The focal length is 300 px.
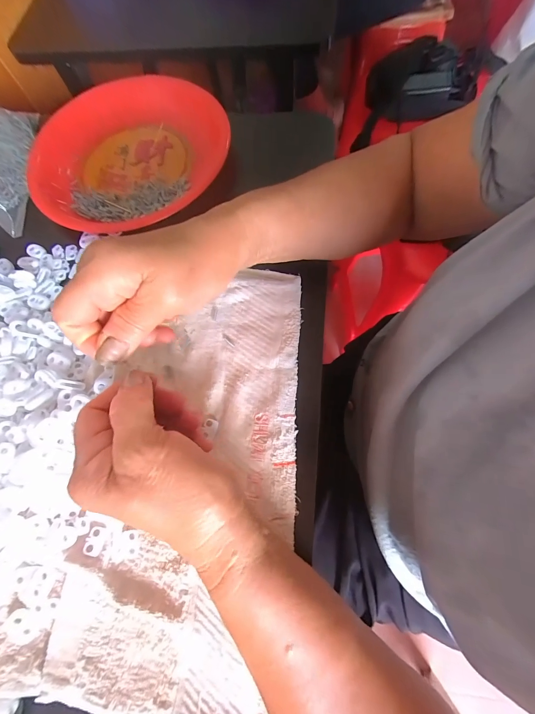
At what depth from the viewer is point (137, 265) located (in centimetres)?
16.2

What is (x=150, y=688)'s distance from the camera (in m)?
0.200

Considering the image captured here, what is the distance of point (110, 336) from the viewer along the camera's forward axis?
0.188 metres

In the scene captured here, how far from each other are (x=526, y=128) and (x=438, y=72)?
0.764 m

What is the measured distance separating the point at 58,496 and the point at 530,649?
1.019ft

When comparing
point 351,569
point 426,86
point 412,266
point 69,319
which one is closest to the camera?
point 69,319

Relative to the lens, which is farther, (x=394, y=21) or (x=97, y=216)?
(x=394, y=21)

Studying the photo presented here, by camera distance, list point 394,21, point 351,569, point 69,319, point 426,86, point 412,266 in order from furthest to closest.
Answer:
point 394,21, point 426,86, point 412,266, point 351,569, point 69,319

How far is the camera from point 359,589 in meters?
0.327

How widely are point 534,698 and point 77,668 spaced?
0.887 feet

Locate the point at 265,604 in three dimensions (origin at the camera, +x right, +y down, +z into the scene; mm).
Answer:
(-1, 129, 158)

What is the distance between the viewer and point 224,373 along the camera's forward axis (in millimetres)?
266

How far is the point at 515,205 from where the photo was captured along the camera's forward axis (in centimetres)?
20.8

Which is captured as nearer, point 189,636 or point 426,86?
point 189,636

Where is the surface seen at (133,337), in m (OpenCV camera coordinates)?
(-0.085, -0.012, 0.190)

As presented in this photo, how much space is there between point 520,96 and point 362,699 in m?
0.354

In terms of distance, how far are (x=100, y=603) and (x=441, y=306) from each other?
32.9cm

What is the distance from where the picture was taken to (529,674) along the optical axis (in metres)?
0.154

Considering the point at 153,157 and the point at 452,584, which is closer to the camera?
the point at 452,584

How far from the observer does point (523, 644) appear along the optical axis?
0.159m

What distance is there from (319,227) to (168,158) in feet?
0.793

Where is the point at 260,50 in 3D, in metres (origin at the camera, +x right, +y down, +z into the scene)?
(-0.010, -0.424, 0.418)

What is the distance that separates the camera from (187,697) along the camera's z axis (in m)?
0.198
